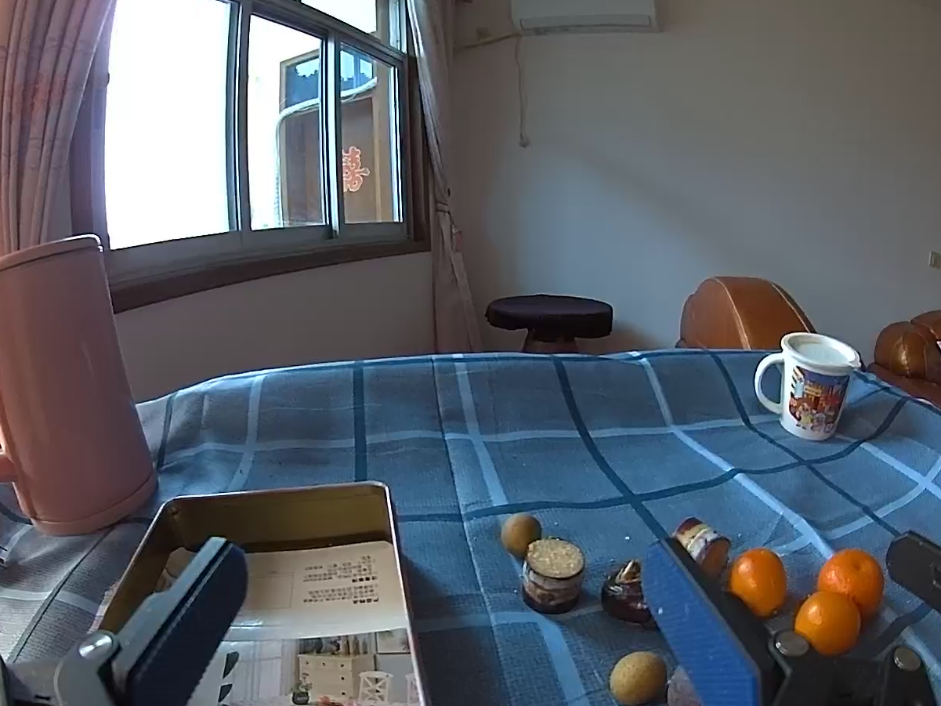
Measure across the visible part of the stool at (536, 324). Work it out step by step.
Physical span ≈ 57.6 cm
Edges: (488, 324), (613, 324)
Apparent span = 613 - 488 = 125 px
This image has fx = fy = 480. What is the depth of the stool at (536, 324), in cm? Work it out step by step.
Distance from the camera = focal length × physical span / apparent span = 480 × 57.6 / 125 = 221.2 cm
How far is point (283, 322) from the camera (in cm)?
154.1
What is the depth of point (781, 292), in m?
1.265
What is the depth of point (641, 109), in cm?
199.5
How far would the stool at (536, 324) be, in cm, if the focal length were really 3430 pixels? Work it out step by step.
Distance from the camera = focal length × physical span / apparent span = 3430 × 57.6 / 125 = 1580.5 cm
